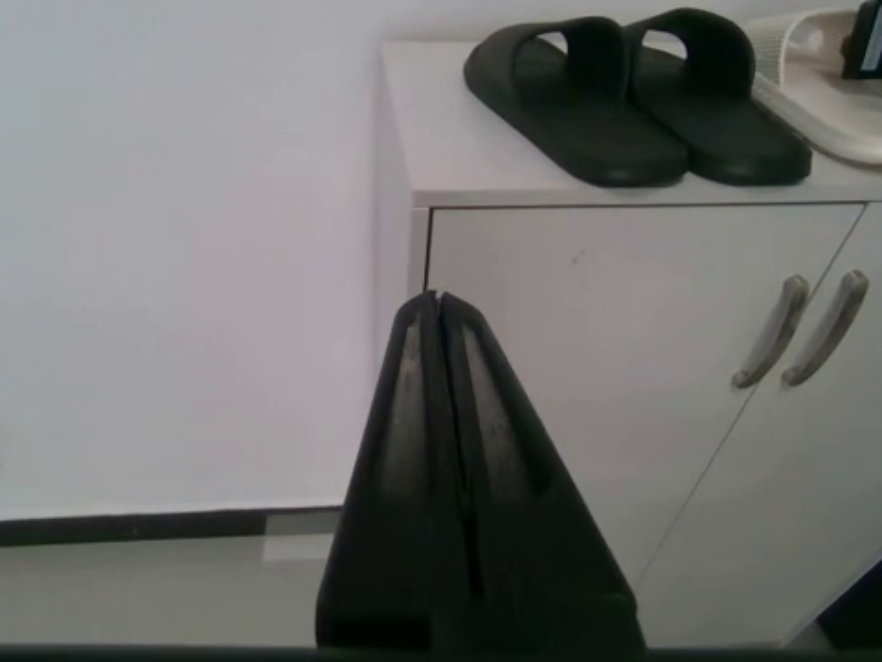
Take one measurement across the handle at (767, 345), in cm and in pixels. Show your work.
Actual size ≈ 9.2 cm
Edges: (746, 386), (804, 279)
Size in pixels = √((804 - 746)² + (386 - 279)²) = 122 px
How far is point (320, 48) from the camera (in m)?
0.59
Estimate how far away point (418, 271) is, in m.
0.36
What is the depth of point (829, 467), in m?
0.56
